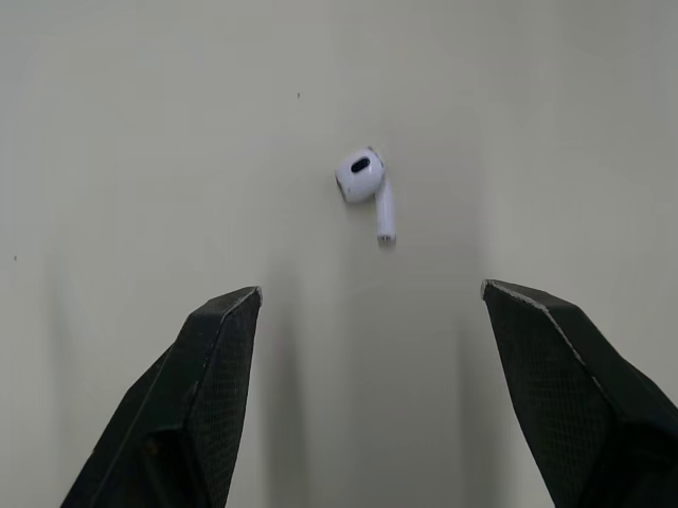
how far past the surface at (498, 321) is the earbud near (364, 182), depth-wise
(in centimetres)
about 2.5 cm
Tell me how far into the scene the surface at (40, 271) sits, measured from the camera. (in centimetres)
about 12.6 cm
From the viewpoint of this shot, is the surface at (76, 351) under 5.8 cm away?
nope
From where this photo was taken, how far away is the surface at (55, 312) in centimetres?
about 12.6 cm
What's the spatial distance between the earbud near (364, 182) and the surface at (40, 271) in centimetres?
about 10.4 cm
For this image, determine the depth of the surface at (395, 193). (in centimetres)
about 12.8 cm
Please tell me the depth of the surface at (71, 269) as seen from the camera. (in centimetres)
about 12.7 cm
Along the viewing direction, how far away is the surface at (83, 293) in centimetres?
about 12.7 cm
